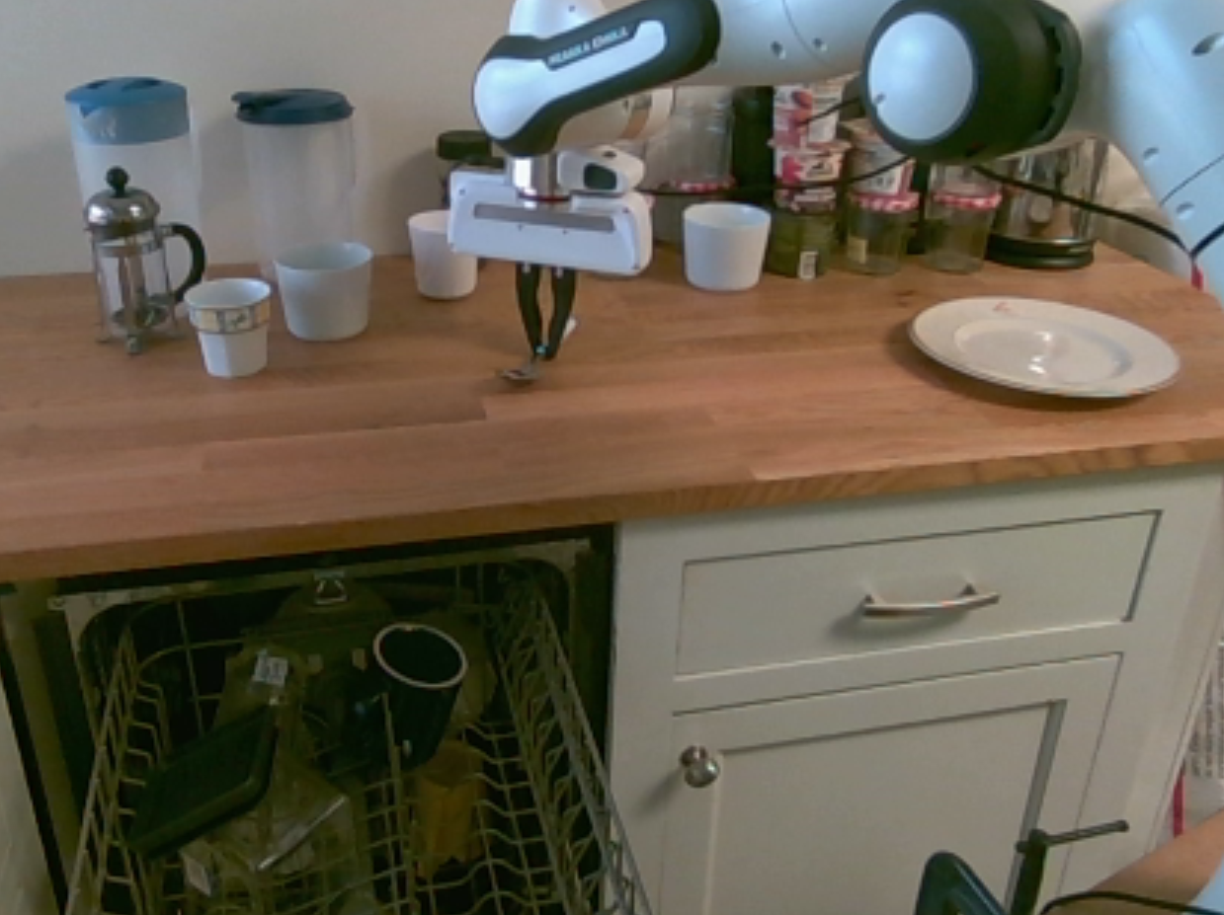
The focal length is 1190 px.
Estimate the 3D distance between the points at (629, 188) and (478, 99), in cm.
18.2
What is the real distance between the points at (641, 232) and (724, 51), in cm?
29.2
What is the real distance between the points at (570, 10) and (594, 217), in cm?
18.8
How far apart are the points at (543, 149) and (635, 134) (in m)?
0.097
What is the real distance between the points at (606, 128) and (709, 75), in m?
0.159
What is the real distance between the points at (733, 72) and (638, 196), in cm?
28.1
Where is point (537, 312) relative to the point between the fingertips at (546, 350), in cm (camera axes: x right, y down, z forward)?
-0.9, -3.7, -2.4
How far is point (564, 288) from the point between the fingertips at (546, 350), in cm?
7.5
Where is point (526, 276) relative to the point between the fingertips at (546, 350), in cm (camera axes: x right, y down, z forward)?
-2.1, -7.1, -3.4
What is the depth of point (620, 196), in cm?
108.6
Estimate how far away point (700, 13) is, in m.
0.809
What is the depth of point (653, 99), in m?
0.993
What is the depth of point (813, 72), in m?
0.816
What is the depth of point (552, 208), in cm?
112.1
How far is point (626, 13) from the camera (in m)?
0.850
